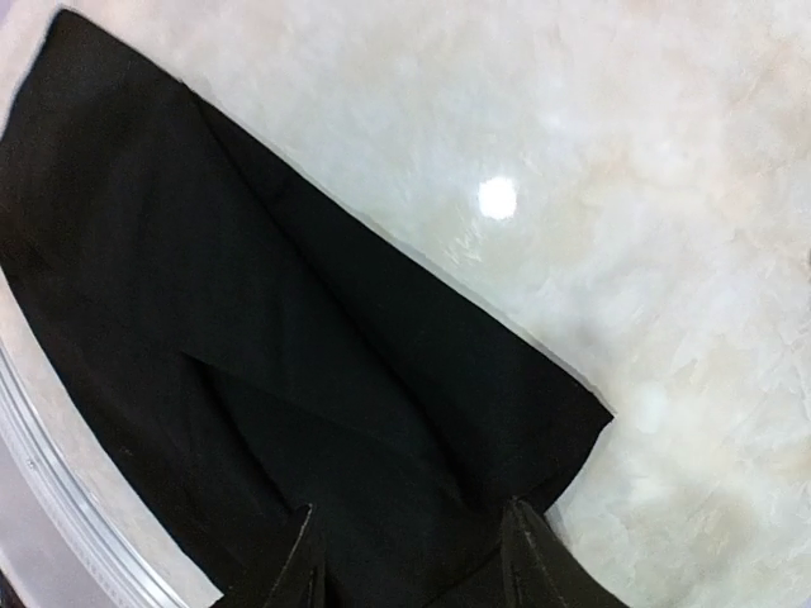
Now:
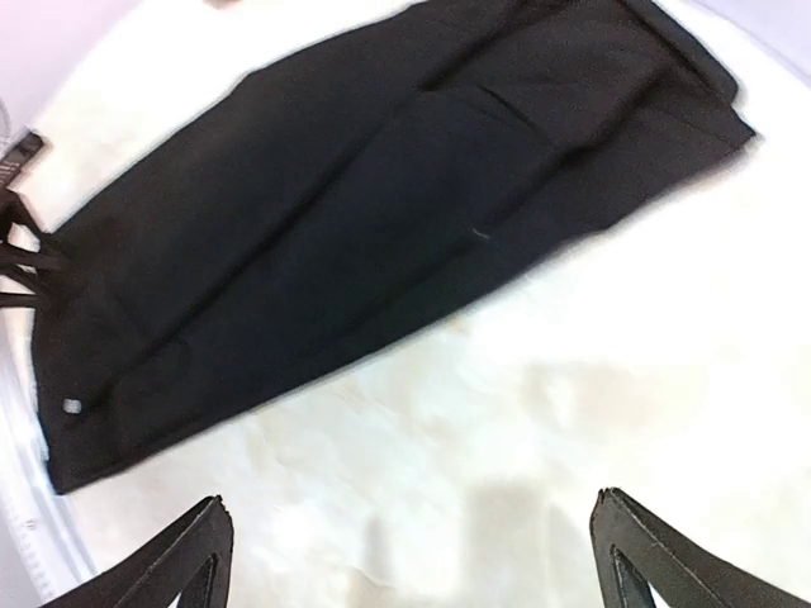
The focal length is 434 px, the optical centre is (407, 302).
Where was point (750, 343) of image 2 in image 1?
[655, 162]
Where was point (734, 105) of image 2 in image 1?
out of view
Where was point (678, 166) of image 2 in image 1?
out of view
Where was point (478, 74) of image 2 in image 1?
out of view
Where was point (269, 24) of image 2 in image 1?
out of view
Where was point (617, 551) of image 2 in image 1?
on the gripper
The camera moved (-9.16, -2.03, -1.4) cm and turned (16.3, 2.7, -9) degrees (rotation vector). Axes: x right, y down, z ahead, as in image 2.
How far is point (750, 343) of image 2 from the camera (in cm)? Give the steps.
Match in image 1: (655, 162)
Lens distortion: too large to triangulate
Depth by eye ≈ 19.9 cm
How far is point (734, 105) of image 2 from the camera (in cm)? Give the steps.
Match in image 1: out of view, so can't triangulate
Depth by eye ≈ 23.7 cm
